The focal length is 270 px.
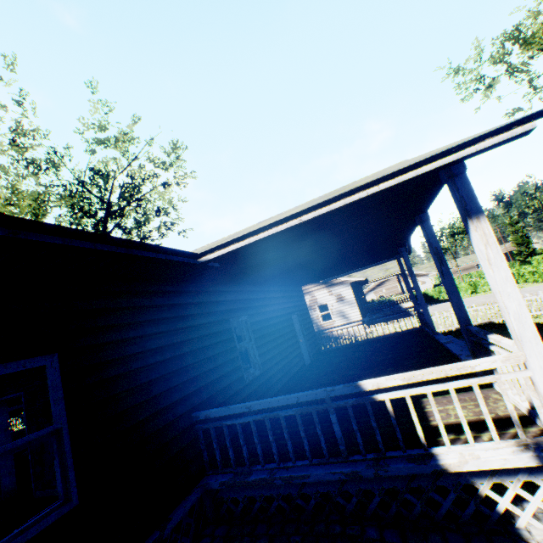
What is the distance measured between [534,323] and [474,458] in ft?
43.5

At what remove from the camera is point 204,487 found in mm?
4305

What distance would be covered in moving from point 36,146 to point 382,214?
83.5 feet

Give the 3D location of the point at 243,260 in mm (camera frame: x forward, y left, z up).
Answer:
(5266, 551, 222)

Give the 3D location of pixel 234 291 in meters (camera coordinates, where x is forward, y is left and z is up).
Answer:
(7.55, 1.03, -0.55)

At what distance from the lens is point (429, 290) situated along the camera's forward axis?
132 feet

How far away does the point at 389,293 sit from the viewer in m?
44.4

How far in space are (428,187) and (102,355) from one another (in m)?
5.28

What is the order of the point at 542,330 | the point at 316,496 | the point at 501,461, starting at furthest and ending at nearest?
1. the point at 542,330
2. the point at 316,496
3. the point at 501,461

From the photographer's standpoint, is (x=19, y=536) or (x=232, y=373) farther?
(x=232, y=373)

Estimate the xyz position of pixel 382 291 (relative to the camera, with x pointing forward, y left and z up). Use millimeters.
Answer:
(44781, -18262, -3289)

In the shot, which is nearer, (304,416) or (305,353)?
(304,416)

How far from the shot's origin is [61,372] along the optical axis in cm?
312

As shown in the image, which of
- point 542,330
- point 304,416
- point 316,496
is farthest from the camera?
point 542,330

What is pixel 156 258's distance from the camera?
11.1 feet

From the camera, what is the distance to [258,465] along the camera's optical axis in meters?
4.29

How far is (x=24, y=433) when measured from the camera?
1022 centimetres

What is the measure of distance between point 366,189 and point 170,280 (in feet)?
12.5

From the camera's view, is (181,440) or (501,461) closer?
(501,461)

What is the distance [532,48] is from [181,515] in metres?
26.6

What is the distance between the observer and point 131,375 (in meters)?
3.90

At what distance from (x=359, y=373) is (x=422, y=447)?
4.44 metres

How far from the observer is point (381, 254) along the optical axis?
10602mm
